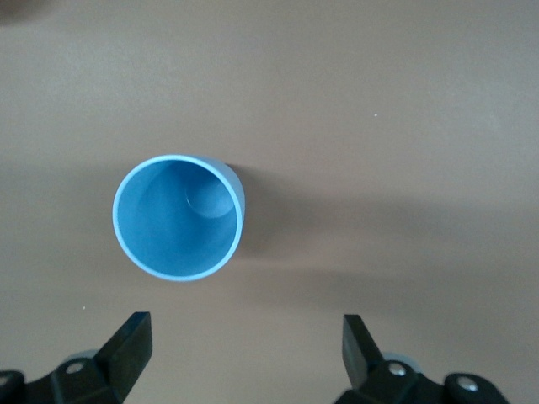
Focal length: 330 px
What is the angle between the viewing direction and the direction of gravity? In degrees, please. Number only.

12

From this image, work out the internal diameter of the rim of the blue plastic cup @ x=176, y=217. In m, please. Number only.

0.074

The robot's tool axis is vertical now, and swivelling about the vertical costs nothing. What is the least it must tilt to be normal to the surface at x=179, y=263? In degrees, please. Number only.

87

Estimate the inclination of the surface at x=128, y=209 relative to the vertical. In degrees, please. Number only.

4

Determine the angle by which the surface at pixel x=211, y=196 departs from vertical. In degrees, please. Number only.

88

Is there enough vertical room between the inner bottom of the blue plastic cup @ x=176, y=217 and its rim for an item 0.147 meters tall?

No.

